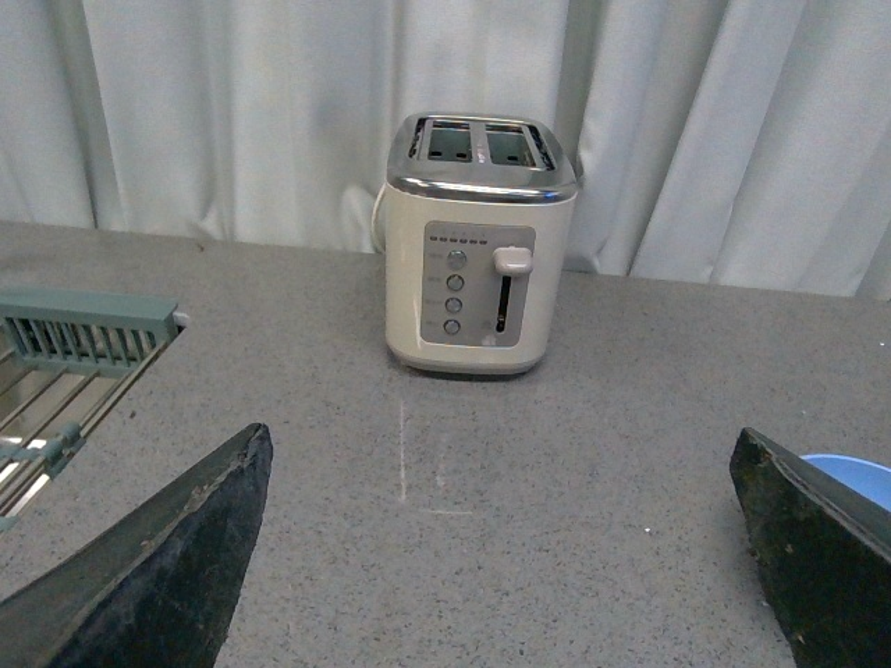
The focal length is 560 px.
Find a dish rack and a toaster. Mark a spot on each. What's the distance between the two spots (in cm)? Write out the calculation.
Dish rack: at (75, 348), depth ≈ 60.8 cm
Toaster: at (478, 195), depth ≈ 41.0 cm
Gap across the image ≈ 44.7 cm
Depth gap = 60.8 − 41.0 = 19.8 cm
Distance = √(gap across the image² + depth gap²) = √(44.7² + 19.8²) = 48.9 cm
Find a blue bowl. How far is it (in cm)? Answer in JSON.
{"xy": [865, 476], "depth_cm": 36.9}
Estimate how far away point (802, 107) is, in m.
0.586
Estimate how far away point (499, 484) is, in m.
0.410
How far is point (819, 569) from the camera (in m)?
0.078
